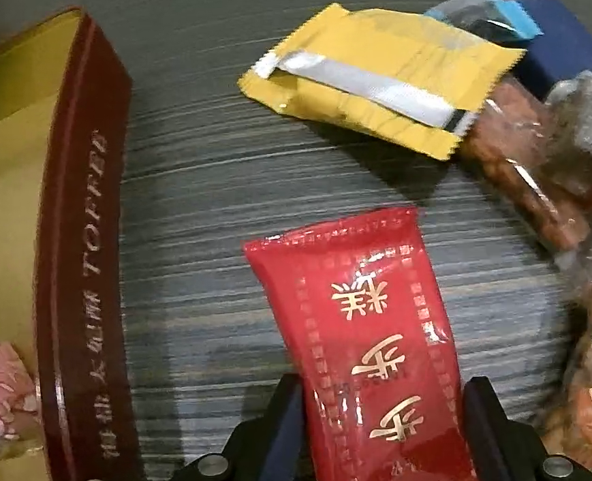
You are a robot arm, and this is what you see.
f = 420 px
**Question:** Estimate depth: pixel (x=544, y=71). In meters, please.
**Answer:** 0.146 meters

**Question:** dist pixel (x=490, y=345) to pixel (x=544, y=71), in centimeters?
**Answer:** 11.8 centimeters

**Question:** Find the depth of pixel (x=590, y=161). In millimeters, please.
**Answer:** 102 millimeters

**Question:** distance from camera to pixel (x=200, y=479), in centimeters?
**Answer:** 7.2 centimeters

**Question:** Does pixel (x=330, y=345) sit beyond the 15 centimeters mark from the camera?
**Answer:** No

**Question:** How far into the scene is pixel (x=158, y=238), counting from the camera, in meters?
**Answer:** 0.159 meters

